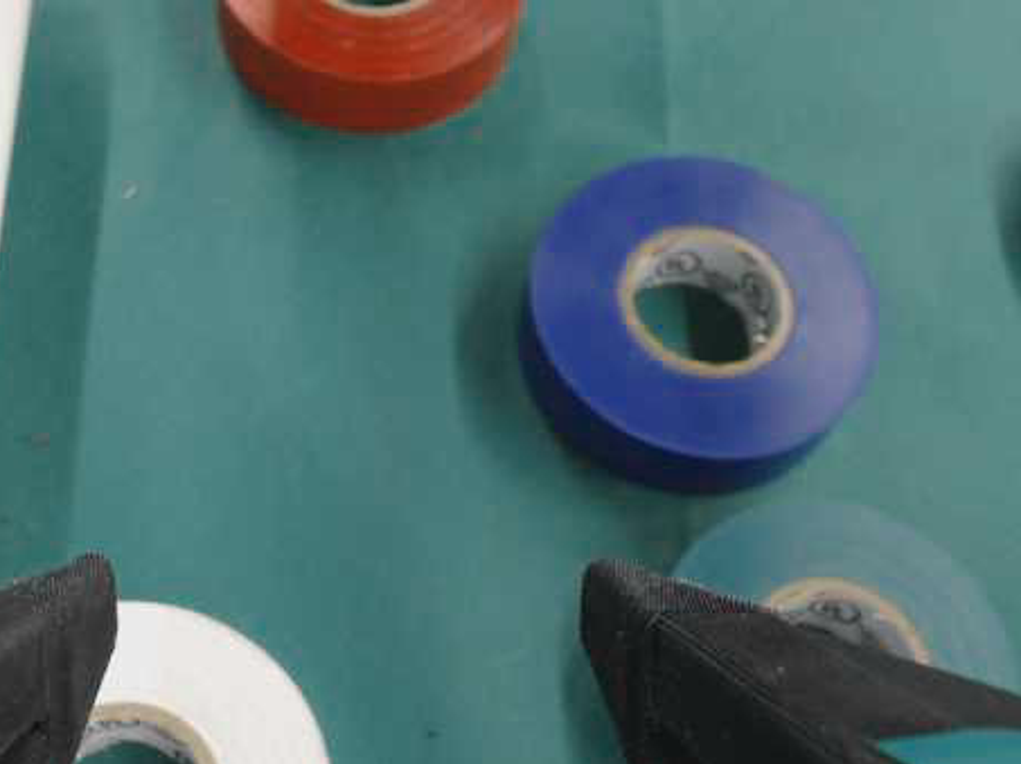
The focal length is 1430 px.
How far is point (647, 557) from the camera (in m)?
0.30
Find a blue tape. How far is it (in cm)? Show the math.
Pixel: (771, 546)
Opposite edges: (720, 525), (1000, 621)
Apparent size = sqrt((1000 - 720)^2 + (621 - 525)^2) = 296 px
True size ≈ 5.7 cm
Distance from the camera = focal length * true size / apparent size = 1430 * 5.7 / 296 = 27.5 cm
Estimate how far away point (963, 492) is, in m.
0.31
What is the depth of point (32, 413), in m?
0.30
